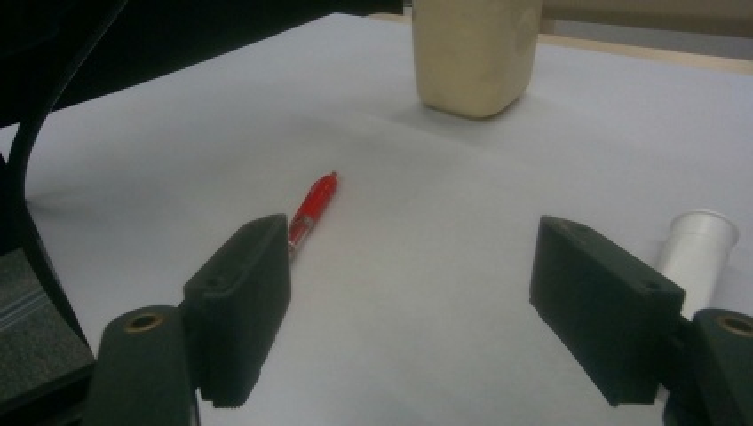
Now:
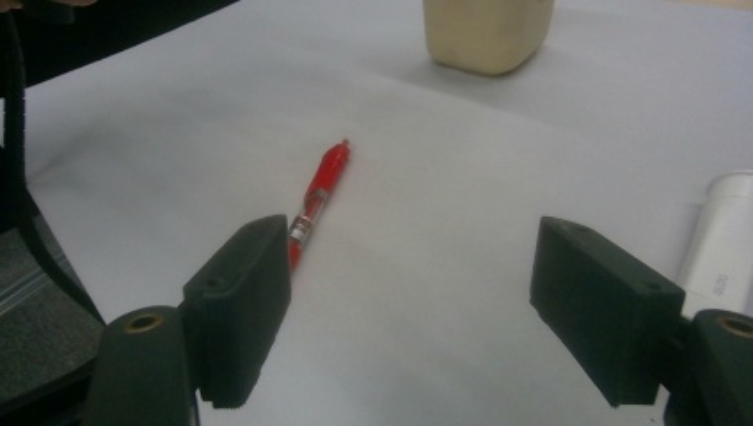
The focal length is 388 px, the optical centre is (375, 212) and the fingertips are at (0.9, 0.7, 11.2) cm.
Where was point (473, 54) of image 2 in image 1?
[459, 98]
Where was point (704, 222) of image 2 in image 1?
[665, 256]
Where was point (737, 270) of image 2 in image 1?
[693, 301]
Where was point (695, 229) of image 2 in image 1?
[658, 264]
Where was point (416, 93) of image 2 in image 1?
[404, 132]
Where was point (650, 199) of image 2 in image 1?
[618, 235]
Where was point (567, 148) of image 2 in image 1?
[544, 185]
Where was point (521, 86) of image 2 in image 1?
[504, 128]
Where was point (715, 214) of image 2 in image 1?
[675, 248]
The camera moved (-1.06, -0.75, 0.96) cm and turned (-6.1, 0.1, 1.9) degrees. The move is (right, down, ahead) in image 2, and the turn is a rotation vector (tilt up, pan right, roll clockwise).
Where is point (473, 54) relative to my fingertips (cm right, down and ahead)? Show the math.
Match in image 1: (459, 98)
Lens distortion: small
Without the rotation = (459, 98) rotated by (6.1, -0.1, -1.9) degrees = (457, 49)
Disparity in x = 457 - 473 = -16 px
Pixels from centre = 457 - 375 = 82 px
Depth = (focal length × move right - pixels from centre × move ahead) / disparity = (388 × (-1.06) - 82 × 0.96) / (-16) = (-411.28 - 78.72) / (-16) = -490 / (-16) = 30.6 cm
Right of the camera = (x - centre x) × depth / focal length = (473 - 375) × 30.6 / 388 = 7.7 cm
Down from the camera = (y - centre y) × depth / focal length = (54 - 212) × 30.6 / 388 = -12.5 cm
Offset = (right, down, depth) - fingertips = (7.7, -12.5, 30.6) - (0.9, 0.7, 11.2) = (6.8, -13.2, 19.4) cm
Would the fingertips close on that exact spot? no
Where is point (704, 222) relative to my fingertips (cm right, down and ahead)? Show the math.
Match in image 1: (665, 256)
Lens distortion: small
Without the rotation = (665, 256) rotated by (6.1, -0.1, -1.9) degrees = (663, 205)
Disparity in x = 663 - 704 = -41 px
Pixels from centre = 663 - 375 = 288 px
Depth = (focal length × move right - pixels from centre × move ahead) / disparity = (388 × (-1.06) - 288 × 0.96) / (-41) = (-411.28 - 276.48) / (-41) = -687.76 / (-41) = 16.8 cm
Right of the camera ≈ 14.4 cm
Down from the camera ≈ 0.4 cm
Offset = (right, down, depth) - fingertips = (14.4, 0.4, 16.8) - (0.9, 0.7, 11.2) = (13.5, -0.3, 5.6) cm
Would the fingertips close on that exact spot? no
